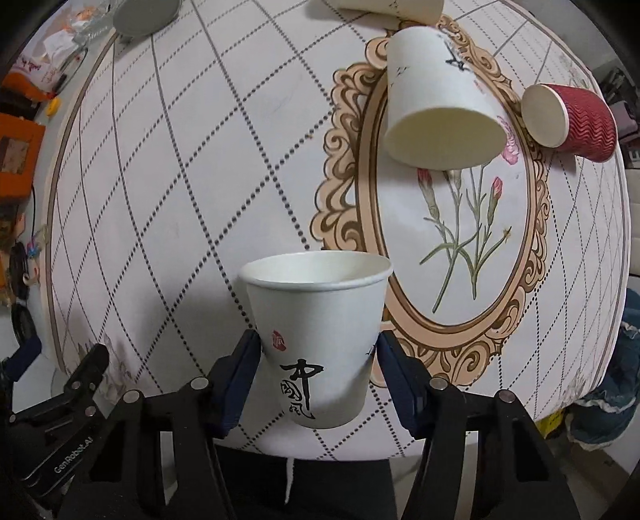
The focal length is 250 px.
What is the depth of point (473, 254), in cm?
15.6
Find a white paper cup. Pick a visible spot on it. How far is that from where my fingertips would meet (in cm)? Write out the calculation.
Where the fingertips would meet: pixel (319, 339), depth ~ 12.9 cm
White paper cup: pixel (315, 340), depth ~ 9.4 cm
Forward = object depth - fingertip depth = 9.4 - 12.9 = -3.5 cm
Right of the fingertips ~ -0.2 cm
Down from the fingertips ~ -1.0 cm
Straight-line distance = sqrt(forward**2 + right**2 + down**2) = sqrt((-3.5)**2 + (-0.2)**2 + (-1.0)**2) = 3.6 cm
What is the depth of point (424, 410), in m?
0.07
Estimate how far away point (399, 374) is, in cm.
8.4
